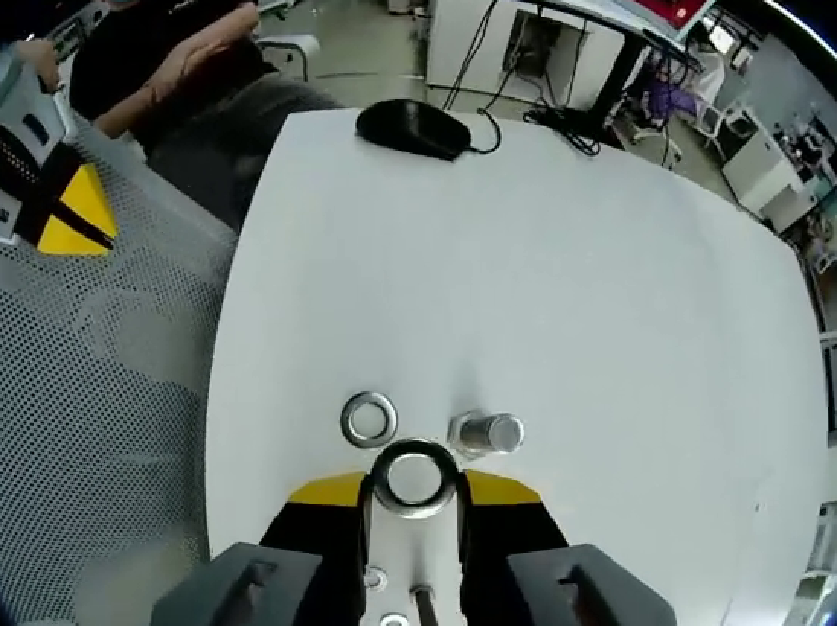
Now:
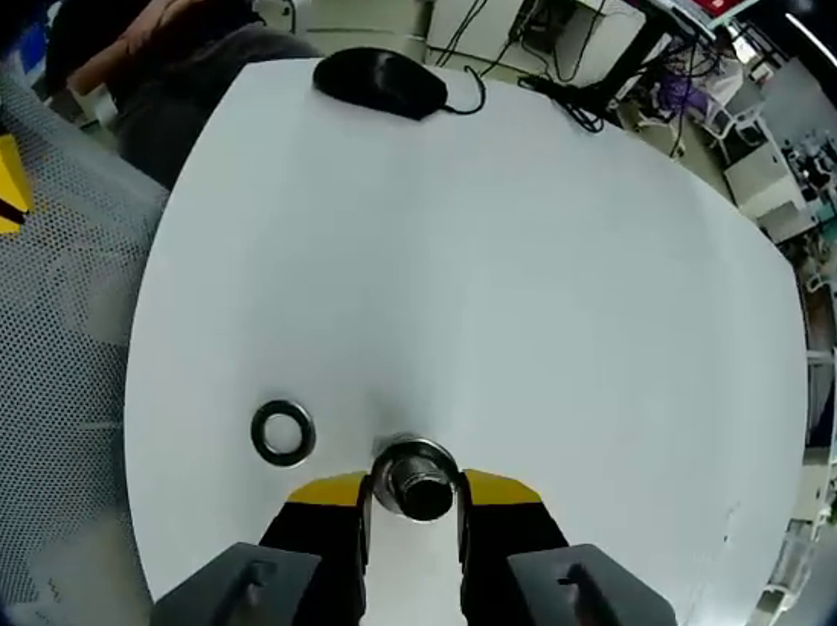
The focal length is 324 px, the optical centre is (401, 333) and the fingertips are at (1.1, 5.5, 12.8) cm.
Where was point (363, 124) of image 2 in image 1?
[401, 166]
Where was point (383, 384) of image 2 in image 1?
[428, 387]
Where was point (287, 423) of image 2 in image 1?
[372, 411]
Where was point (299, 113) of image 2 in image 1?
[348, 158]
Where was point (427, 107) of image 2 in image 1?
[455, 149]
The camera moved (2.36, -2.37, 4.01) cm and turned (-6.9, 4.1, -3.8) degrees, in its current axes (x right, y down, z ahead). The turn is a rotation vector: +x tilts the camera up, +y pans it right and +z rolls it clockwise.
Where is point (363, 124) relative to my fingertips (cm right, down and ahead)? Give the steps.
Same point in image 1: (401, 166)
Lens distortion: too large to triangulate
Depth ≈ 20.2 cm
Right of the camera ≈ -2.8 cm
Down from the camera ≈ -15.5 cm
Offset = (right, down, depth) − fingertips = (-2.8, -15.5, 20.2) − (1.1, 5.5, 12.8) = (-3.9, -21.0, 7.4) cm
Between the fingers? no
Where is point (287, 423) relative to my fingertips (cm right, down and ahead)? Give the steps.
Same point in image 1: (372, 411)
Lens distortion: too large to triangulate
Depth ≈ 15.9 cm
Right of the camera ≈ -6.0 cm
Down from the camera ≈ 4.8 cm
Offset = (right, down, depth) − fingertips = (-6.0, 4.8, 15.9) − (1.1, 5.5, 12.8) = (-7.1, -0.7, 3.1) cm
Between the fingers? no
